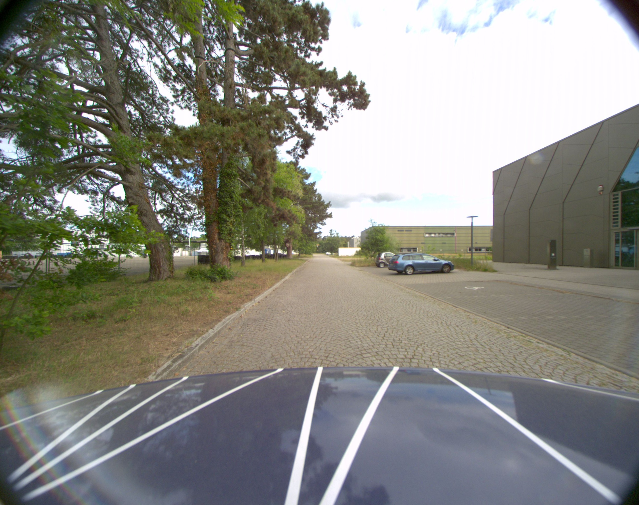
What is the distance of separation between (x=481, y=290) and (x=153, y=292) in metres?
12.6

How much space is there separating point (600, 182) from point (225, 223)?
2390cm

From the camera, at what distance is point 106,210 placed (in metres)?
11.1

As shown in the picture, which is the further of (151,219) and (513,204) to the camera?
(513,204)

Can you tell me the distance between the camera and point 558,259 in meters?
18.0

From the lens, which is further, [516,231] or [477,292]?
[516,231]

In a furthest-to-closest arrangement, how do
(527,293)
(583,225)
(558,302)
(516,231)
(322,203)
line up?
(322,203) > (516,231) > (583,225) > (527,293) > (558,302)

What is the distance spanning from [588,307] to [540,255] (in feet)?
54.5

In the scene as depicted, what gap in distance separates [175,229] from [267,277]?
7036mm

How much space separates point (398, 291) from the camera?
33.3 ft

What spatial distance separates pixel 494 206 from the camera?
956 inches

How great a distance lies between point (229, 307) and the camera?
6017 millimetres

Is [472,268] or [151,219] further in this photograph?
[472,268]

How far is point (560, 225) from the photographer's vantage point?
17.8 meters

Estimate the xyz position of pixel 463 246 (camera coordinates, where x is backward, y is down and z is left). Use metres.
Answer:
(-78.19, -2.93, -49.66)

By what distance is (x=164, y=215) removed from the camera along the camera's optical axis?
43.7ft

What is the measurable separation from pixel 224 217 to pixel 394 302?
763 cm

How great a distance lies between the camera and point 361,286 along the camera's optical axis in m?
10.9

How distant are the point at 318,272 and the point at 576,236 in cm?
1943

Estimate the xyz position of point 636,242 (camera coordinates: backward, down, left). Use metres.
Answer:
(-13.44, -0.76, -18.92)

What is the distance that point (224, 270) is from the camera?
30.5 feet

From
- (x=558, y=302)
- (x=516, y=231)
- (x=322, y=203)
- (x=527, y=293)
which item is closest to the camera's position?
(x=558, y=302)

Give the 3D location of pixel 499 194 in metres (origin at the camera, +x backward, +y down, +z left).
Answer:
(-23.71, -6.35, -18.84)
